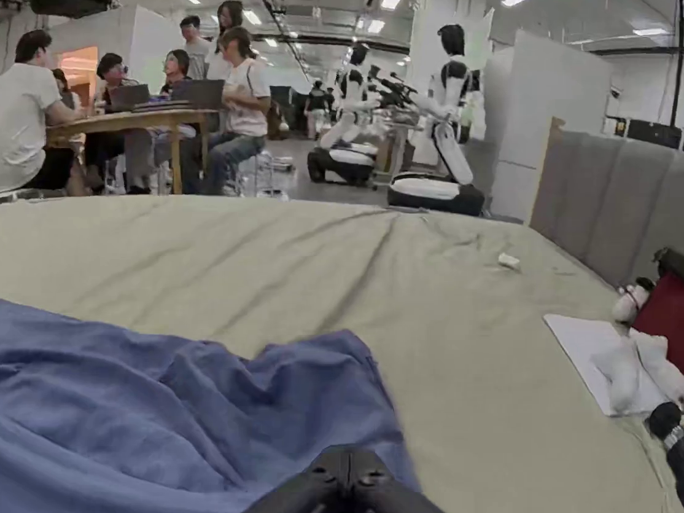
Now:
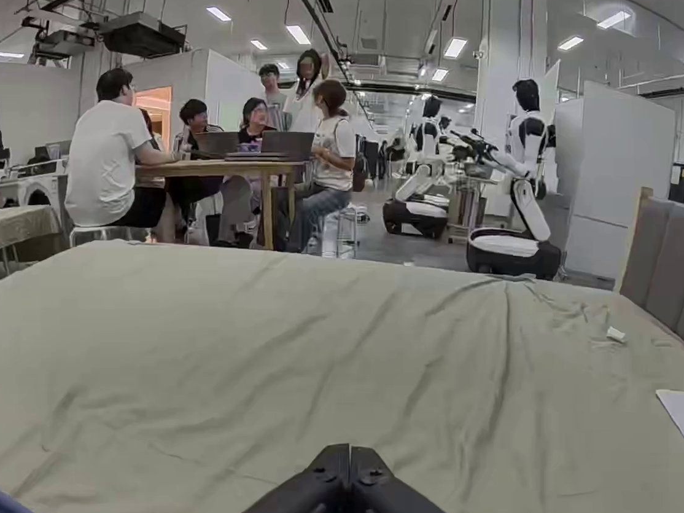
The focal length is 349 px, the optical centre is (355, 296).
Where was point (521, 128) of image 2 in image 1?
[443, 71]
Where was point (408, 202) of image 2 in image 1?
[332, 149]
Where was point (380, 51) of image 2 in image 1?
[316, 3]
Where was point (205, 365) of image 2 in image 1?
[53, 299]
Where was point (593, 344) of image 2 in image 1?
[481, 270]
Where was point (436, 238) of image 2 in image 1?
[360, 186]
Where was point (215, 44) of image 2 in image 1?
[144, 0]
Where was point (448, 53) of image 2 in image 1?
[385, 4]
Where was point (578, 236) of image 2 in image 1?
[503, 181]
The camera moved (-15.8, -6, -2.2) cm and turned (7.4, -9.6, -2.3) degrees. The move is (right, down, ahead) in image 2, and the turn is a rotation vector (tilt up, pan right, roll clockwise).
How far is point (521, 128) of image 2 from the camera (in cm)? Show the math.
Same point in image 1: (443, 71)
Lens distortion: too large to triangulate
Depth ≈ 206.2 cm
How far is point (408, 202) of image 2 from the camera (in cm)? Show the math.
Same point in image 1: (332, 149)
Lens distortion: too large to triangulate
Depth ≈ 362.5 cm
